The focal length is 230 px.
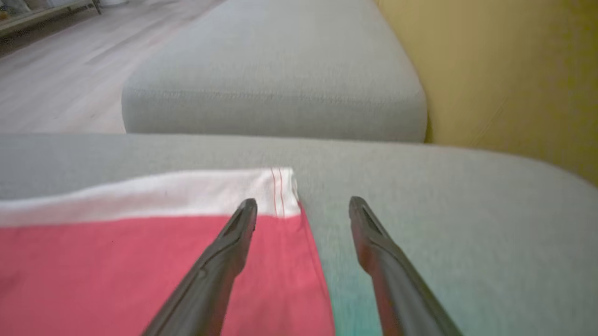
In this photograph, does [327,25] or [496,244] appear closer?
[496,244]

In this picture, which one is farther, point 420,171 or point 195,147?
point 195,147

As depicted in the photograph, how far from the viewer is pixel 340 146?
0.238m

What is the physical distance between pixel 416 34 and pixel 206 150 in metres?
0.553

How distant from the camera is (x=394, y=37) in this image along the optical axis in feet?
1.755

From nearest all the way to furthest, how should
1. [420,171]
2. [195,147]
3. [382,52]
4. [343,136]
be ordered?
[420,171] < [195,147] < [343,136] < [382,52]

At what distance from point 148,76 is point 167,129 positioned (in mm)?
95

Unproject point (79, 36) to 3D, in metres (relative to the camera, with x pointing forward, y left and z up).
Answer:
(1.628, 1.644, 1.128)

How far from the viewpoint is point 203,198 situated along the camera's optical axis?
6.73 inches

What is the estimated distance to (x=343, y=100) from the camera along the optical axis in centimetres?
35.8

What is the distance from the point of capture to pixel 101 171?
197 millimetres

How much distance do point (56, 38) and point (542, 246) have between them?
2737 mm

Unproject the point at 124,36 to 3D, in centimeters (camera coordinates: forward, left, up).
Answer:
(160.0, 125.4, 108.4)

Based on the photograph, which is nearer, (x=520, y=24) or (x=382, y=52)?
(x=520, y=24)

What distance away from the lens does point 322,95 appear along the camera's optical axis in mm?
359

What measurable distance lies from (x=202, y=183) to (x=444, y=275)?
173mm

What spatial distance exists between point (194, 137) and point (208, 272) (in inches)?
8.01

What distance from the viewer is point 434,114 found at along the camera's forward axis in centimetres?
40.5

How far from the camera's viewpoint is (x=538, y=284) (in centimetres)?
13.1

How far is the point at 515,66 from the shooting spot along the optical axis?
0.267 metres

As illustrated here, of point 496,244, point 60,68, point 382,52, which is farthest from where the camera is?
point 60,68

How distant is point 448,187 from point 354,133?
0.208 meters

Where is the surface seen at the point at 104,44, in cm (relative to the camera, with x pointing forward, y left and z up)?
(149.1, 131.4, 96.3)
